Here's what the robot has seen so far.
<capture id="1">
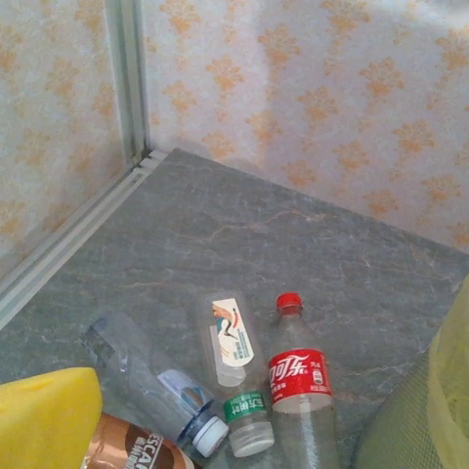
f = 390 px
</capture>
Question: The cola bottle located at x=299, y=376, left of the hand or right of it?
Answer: right

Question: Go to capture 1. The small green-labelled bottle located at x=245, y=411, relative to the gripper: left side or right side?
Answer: left

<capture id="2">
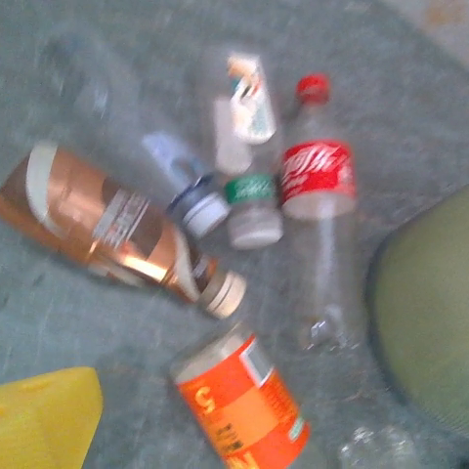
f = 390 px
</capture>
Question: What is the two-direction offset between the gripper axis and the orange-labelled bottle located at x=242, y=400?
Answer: 2.6 cm to the left and 11.7 cm down

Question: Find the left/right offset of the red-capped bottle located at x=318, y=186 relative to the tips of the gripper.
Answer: 2.4 cm to the right

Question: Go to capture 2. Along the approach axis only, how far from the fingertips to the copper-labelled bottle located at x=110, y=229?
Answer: approx. 14.2 cm

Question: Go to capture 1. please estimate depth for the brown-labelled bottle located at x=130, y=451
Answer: approx. 31.0 cm

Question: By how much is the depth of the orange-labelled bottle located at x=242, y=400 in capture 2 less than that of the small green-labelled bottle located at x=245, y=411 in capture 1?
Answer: 13.1 cm

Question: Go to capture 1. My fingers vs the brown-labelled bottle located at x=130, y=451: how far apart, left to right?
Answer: 12.6 cm to the left

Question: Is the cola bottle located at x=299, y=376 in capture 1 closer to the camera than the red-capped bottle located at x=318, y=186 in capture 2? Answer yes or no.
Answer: no

